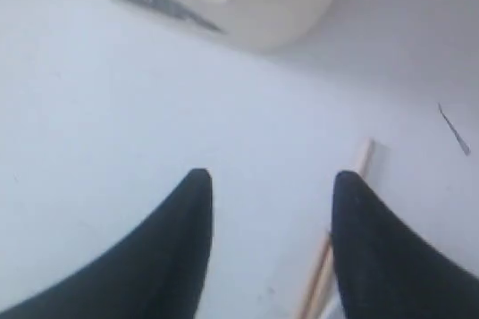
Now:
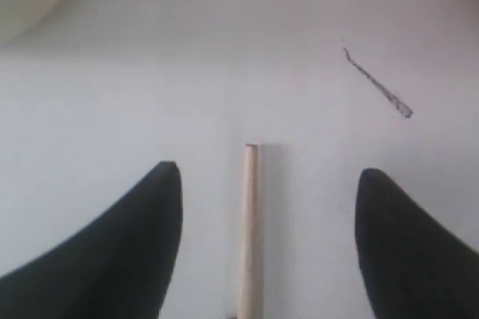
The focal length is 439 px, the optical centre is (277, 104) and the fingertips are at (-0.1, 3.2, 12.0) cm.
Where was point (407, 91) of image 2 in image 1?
[471, 139]
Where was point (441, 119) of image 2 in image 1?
out of view
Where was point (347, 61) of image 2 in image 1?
[438, 111]
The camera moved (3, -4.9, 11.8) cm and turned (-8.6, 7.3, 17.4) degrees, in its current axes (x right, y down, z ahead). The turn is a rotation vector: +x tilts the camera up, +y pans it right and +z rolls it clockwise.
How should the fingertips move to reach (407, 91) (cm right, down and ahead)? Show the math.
Same point in image 1: (471, 139)
Lens distortion: small
Without the rotation = (471, 139) rotated by (8.6, -7.3, -17.4) degrees = (401, 25)
Parallax in y = 25 - 91 = -66 px
Pixels from centre = 25 - 104 = -79 px
Depth = (focal length · move down - pixels from centre · move ahead) / parallax = (439 · (-4.9) - (-79) · 11.8) / (-66) = (-2151.1 - (-932.2)) / (-66) = -1218.9 / (-66) = 18.5 cm
Right of the camera = (x - centre x) · depth / focal length = (407 - 277) · 18.5 / 439 = 5.5 cm
Down from the camera = (y - centre y) · depth / focal length = (91 - 104) · 18.5 / 439 = -0.5 cm
Offset = (right, down, depth) - fingertips = (5.5, -0.5, 18.5) - (-0.1, 3.2, 12.0) = (5.6, -3.7, 6.5) cm
Between the fingers? no
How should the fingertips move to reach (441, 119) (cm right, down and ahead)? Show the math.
Same point in image 1: out of view, so can't triangulate
Depth by eye ≈ 18.5 cm
Right of the camera = (x - centre x) · depth / focal length = (441 - 277) · 18.5 / 439 = 6.9 cm
Down from the camera = (y - centre y) · depth / focal length = (119 - 104) · 18.5 / 439 = 0.6 cm
Offset = (right, down, depth) - fingertips = (6.9, 0.6, 18.5) - (-0.1, 3.2, 12.0) = (7.0, -2.6, 6.5) cm
Between the fingers? no
